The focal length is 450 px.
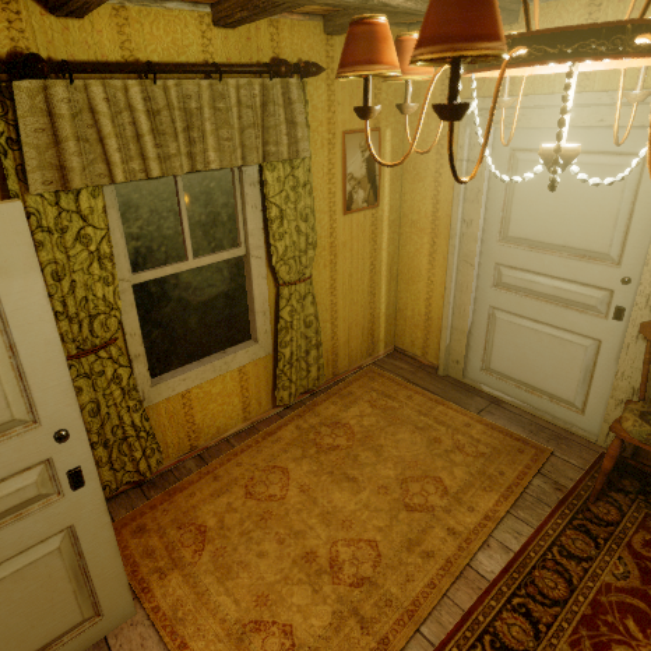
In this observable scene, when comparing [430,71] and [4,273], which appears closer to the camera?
[430,71]

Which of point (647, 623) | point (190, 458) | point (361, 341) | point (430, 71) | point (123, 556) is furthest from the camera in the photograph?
point (361, 341)

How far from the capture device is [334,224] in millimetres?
3550

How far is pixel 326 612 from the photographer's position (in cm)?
237

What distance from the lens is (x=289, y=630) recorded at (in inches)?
90.0

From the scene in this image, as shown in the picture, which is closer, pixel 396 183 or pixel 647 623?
pixel 647 623

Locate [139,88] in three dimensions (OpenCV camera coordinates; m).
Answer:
(-0.94, -1.19, 2.10)

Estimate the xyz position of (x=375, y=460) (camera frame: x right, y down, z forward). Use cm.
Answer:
(34, 95, 330)

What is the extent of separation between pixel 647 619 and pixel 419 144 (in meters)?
3.27

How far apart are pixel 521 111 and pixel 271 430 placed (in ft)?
9.61

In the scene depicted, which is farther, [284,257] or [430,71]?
[284,257]

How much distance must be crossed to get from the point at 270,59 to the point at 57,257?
177 centimetres

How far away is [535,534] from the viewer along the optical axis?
2.79 metres

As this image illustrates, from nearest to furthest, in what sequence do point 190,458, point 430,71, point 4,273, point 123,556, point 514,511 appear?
point 430,71
point 4,273
point 123,556
point 514,511
point 190,458

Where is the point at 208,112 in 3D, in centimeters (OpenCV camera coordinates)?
(-66, -120, 239)

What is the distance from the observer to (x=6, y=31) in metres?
1.80

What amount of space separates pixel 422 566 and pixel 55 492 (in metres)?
1.92

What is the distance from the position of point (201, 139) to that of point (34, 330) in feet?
4.68

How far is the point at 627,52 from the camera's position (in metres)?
0.80

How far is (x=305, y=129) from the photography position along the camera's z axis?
2.85 meters

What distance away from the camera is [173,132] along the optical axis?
7.43 feet

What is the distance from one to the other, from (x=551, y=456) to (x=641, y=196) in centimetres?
182

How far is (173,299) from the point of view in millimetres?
2906
